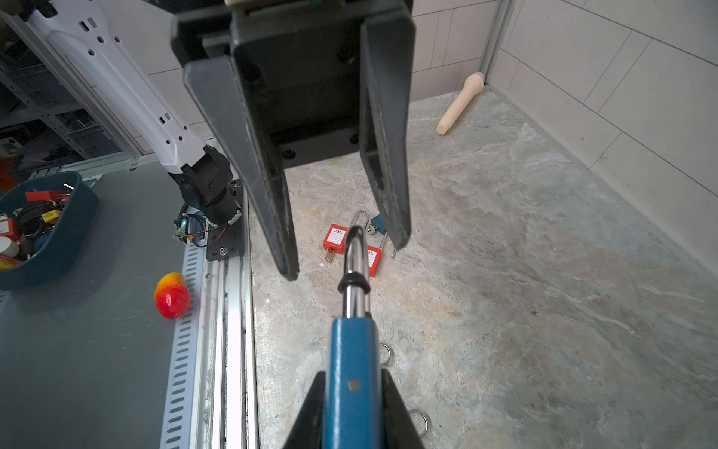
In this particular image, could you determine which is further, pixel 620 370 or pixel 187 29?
pixel 620 370

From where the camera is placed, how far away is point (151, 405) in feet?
1.198

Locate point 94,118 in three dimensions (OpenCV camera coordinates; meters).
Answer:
(-0.592, -0.277, 0.595)

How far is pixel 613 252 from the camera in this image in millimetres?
431

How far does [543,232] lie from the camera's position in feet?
1.517

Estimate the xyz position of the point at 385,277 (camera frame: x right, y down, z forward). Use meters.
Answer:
(0.069, 0.058, 0.443)

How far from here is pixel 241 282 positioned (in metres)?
0.466

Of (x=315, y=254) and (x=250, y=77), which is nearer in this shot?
(x=250, y=77)

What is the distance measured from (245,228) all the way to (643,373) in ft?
2.185

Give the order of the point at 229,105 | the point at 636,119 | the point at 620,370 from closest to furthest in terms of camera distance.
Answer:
the point at 229,105 → the point at 620,370 → the point at 636,119

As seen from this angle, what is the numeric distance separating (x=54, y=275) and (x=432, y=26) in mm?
995

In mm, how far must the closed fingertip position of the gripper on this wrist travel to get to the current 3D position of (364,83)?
110

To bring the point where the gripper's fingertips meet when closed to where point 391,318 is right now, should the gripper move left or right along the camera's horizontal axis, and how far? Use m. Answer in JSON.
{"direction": "right", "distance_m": 0.073}

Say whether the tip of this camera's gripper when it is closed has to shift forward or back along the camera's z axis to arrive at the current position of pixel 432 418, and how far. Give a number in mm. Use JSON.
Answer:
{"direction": "forward", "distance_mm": 236}

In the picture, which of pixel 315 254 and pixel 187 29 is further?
pixel 315 254

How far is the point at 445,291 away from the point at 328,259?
8.25 inches

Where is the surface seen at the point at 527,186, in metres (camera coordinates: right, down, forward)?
(0.378, -0.108, 0.522)

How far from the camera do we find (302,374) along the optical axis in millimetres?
374

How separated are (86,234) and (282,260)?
71.9 cm

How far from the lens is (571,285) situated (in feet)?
1.335

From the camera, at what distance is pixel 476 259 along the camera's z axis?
44.5 centimetres

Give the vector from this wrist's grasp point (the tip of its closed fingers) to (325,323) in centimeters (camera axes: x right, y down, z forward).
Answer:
(-3.2, 7.2, 31.6)

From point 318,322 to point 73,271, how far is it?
51.6 centimetres

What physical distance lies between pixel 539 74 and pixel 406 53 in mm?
762

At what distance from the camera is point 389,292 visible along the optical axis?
0.426 m

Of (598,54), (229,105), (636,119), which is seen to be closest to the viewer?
(229,105)

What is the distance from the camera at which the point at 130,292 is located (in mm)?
467
